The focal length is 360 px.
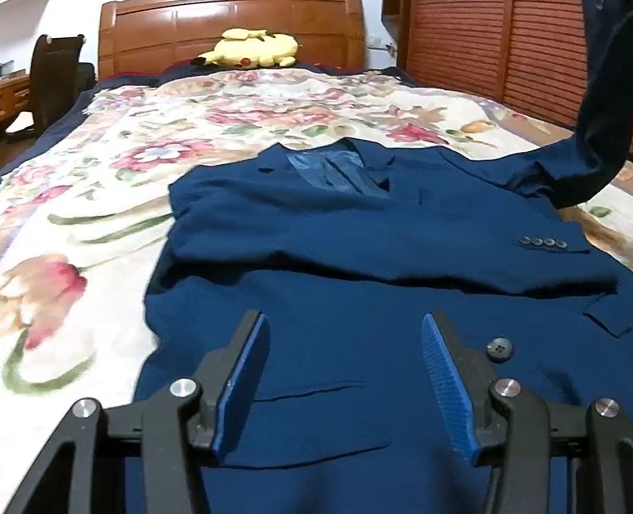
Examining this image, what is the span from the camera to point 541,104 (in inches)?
33.68

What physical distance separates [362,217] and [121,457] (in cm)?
32.9

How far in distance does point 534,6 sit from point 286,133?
887 mm

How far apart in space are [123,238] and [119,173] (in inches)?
9.45

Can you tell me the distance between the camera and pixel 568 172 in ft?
1.126

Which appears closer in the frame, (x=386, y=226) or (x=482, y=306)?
(x=482, y=306)

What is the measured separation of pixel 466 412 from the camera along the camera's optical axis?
0.226 feet

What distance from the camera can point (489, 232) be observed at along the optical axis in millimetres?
350

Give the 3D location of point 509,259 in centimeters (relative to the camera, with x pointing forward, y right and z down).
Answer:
(30.4, 18.4, 0.5)

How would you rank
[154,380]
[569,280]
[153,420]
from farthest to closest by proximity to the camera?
[569,280] → [154,380] → [153,420]

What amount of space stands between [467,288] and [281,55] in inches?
60.45

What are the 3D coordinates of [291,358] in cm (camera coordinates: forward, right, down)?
(22.4, -1.7, 6.6)

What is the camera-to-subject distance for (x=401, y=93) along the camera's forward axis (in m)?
1.040

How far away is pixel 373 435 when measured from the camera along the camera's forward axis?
0.561 feet

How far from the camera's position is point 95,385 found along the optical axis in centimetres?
20.7

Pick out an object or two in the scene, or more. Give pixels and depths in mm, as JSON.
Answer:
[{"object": "flowered bedspread", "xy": [80, 260], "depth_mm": 328}, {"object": "yellow plush toy", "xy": [253, 49], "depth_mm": 1406}, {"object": "navy blue suit jacket", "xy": [409, 283], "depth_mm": 282}, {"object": "wooden headboard", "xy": [230, 23], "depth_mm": 1482}]

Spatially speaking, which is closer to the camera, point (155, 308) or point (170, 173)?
point (155, 308)

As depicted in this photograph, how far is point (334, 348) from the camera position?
0.753 ft
